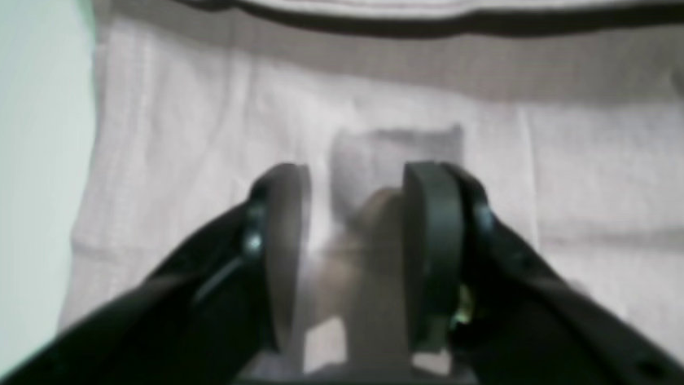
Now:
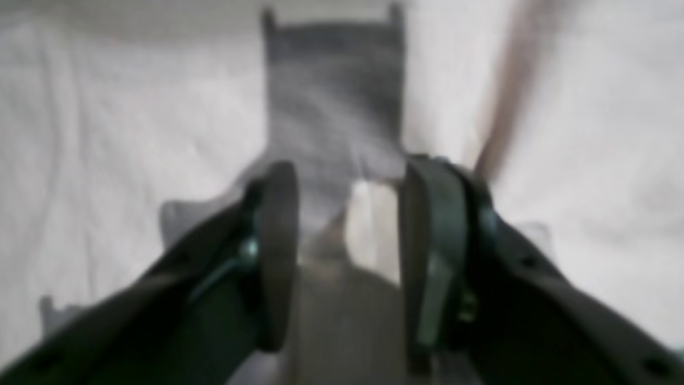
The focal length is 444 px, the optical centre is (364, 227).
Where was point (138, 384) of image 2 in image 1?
on the gripper
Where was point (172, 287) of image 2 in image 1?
on the gripper
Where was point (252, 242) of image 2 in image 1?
on the gripper
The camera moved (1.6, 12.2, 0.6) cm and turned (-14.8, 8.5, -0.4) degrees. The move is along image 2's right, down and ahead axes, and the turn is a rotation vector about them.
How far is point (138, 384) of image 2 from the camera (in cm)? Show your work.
In image 1: it moves with the camera, so can't triangulate
Estimated depth ≈ 6.5 cm
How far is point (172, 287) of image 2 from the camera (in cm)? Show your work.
In image 1: it moves with the camera, so can't triangulate
Estimated depth ≈ 7.5 cm
